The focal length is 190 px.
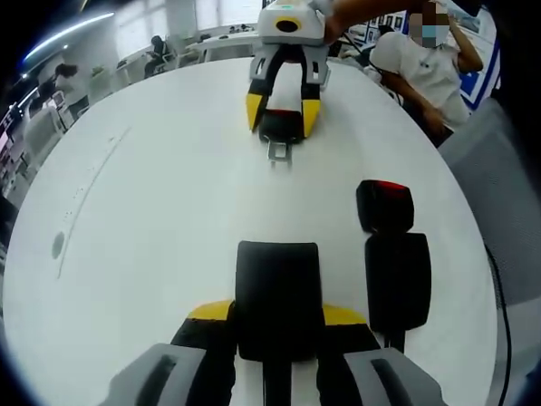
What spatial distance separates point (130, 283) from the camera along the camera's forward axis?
121 millimetres

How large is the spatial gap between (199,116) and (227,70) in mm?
305

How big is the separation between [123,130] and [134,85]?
52.0 cm

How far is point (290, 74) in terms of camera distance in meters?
0.405

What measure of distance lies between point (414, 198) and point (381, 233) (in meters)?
0.094

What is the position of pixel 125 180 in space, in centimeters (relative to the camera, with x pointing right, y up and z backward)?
(-18.3, 3.2, -19.2)

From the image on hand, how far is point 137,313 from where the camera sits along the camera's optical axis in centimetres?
10.7

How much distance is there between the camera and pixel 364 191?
15.0cm

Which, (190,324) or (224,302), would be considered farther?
(224,302)

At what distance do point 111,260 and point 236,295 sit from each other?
0.139 m

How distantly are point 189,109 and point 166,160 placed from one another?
0.143 metres

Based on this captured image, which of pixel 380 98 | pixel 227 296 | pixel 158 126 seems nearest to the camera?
pixel 227 296

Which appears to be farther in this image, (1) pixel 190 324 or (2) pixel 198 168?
(2) pixel 198 168

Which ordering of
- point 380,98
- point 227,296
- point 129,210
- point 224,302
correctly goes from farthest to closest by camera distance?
point 380,98
point 129,210
point 227,296
point 224,302

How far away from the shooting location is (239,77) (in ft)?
1.288

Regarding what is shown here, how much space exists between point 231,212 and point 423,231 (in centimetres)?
19.1

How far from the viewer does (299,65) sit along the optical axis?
0.476m

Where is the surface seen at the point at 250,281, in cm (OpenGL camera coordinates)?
(-1.1, -4.3, -9.9)

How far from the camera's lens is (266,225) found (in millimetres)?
155

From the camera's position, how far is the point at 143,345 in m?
0.091

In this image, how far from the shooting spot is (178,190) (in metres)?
0.179

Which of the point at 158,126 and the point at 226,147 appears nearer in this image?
the point at 226,147

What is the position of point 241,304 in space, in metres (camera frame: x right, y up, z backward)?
(-0.016, -0.054, -0.092)
